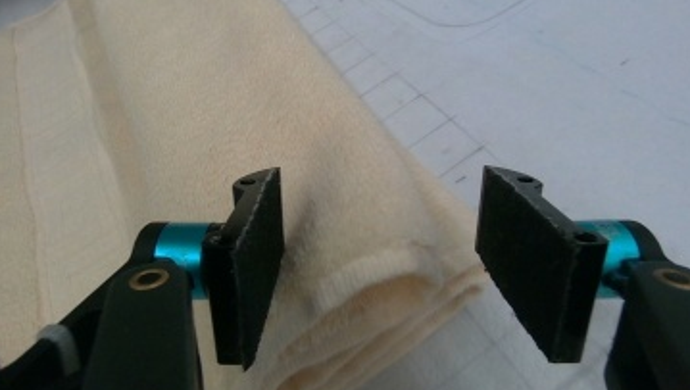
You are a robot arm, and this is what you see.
The spot at 156,241 lies at roughly 8 cm from the camera.
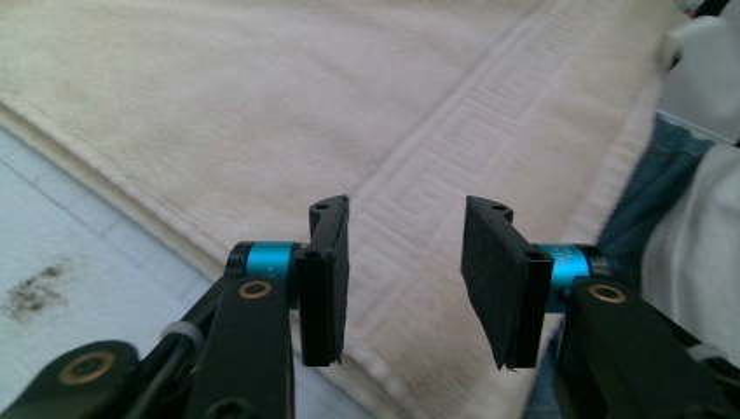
The spot at 88,42 lies at roughly 22 cm from the camera.
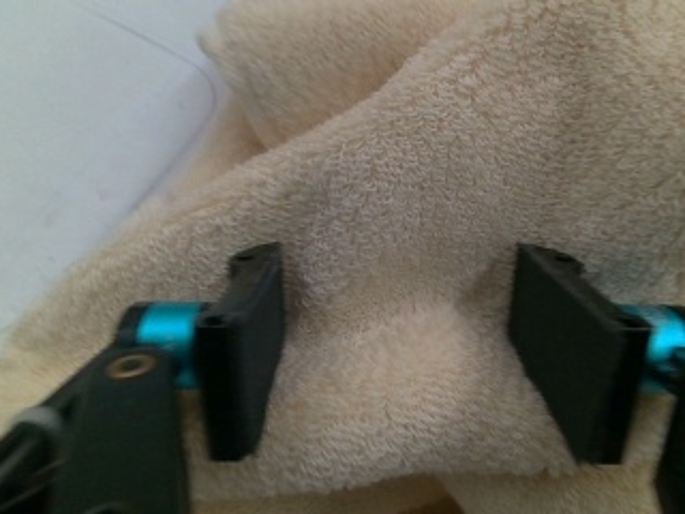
The spot at 129,54 lies at roughly 21 cm from the camera.
